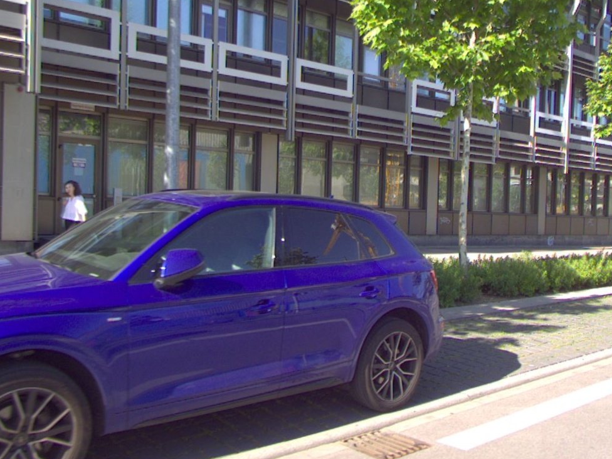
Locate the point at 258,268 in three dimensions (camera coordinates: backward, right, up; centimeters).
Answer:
(-417, -32, -25)

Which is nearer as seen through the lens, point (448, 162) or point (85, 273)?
point (85, 273)

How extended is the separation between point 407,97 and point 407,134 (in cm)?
120

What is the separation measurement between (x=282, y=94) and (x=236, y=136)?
191 centimetres

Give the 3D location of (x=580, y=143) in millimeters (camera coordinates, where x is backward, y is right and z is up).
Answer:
(-27557, 12211, 3672)

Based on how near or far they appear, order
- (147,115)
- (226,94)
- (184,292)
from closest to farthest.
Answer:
(184,292), (147,115), (226,94)

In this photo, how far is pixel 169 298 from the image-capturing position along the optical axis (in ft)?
12.1

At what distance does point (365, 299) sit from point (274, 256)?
849 mm

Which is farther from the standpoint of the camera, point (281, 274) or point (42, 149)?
point (42, 149)

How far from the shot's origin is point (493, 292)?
11161 mm

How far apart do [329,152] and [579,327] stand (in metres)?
12.8

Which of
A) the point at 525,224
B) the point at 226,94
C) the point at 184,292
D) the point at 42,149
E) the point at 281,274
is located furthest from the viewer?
the point at 525,224

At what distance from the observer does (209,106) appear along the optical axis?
16.4m

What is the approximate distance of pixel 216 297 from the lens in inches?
153

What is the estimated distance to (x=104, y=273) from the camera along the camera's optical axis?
3.75 metres

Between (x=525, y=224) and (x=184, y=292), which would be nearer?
(x=184, y=292)

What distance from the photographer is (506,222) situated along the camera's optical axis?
2626 centimetres

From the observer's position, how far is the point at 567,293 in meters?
11.6

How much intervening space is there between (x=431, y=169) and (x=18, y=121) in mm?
15096

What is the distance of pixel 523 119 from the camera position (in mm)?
26690

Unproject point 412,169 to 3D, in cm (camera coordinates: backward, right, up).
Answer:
(-2309, 394, 215)

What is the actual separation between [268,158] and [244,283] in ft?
49.4

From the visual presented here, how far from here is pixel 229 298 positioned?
13.1 ft
